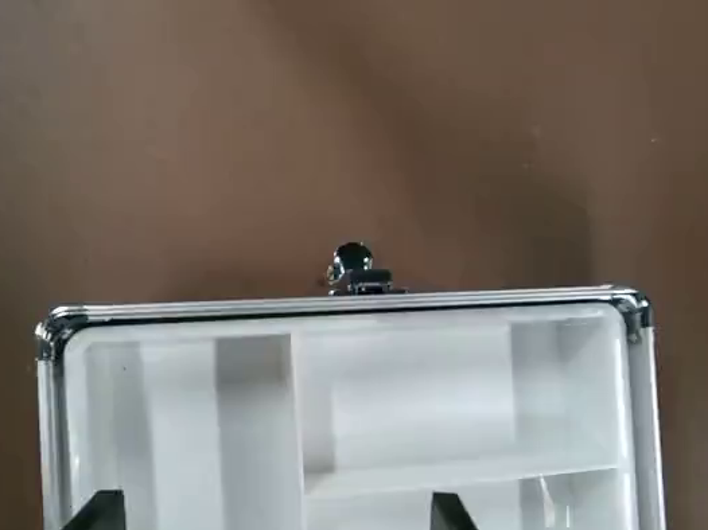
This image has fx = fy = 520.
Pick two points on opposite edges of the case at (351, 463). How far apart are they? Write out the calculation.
Actual size ≈ 24.8 cm
Endpoints: (43, 483), (659, 445)
Apparent size = √((659 - 43)² + (483 - 445)²) = 617 px
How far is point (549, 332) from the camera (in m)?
0.25
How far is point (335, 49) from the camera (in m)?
0.33
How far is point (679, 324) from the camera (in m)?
0.36
